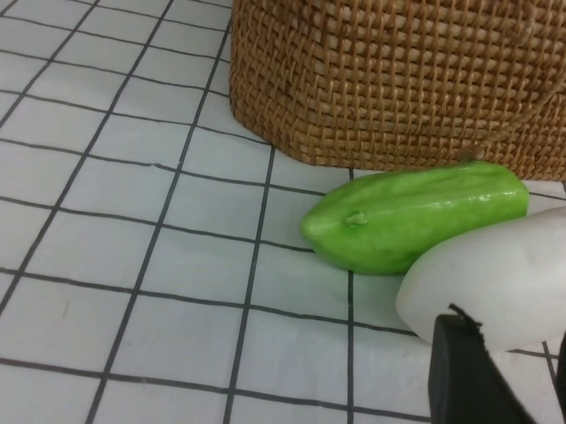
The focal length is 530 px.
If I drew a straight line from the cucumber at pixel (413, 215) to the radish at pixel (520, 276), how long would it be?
~52 mm

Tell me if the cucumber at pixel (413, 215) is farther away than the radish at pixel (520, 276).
yes

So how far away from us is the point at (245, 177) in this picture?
That's 286 mm.

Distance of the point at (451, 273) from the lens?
That's 208 mm.

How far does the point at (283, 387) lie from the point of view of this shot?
Roughly 207 mm.

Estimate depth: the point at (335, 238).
About 232 mm from the camera.

